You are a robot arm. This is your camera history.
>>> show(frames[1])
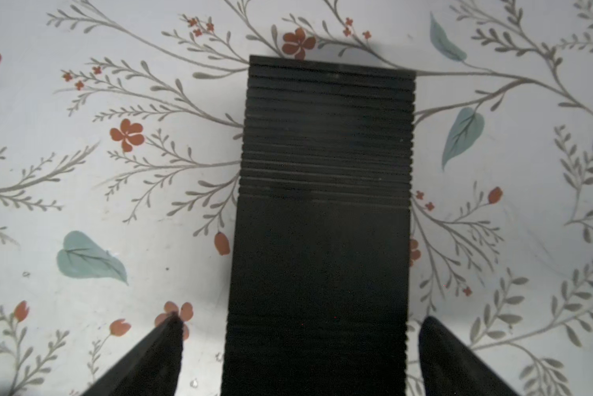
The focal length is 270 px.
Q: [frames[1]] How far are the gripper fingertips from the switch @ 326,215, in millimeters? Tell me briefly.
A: 40 mm, roughly.
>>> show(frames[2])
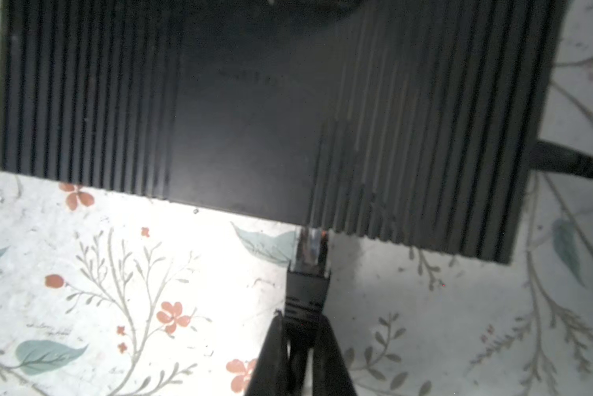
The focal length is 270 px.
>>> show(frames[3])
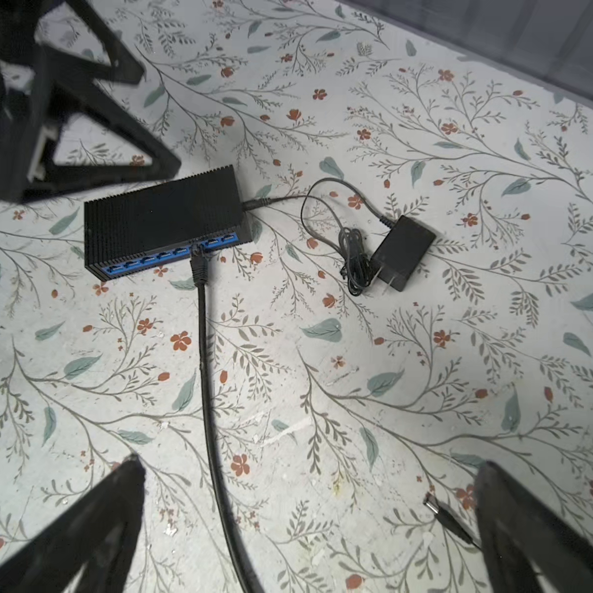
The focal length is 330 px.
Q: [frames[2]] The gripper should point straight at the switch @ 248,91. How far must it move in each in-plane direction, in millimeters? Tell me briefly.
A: Approximately 13 mm left and 75 mm up.
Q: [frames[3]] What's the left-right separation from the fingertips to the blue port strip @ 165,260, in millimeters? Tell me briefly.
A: It comes to 127 mm left.
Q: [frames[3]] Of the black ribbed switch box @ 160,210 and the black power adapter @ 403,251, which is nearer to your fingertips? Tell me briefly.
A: The answer is the black power adapter.
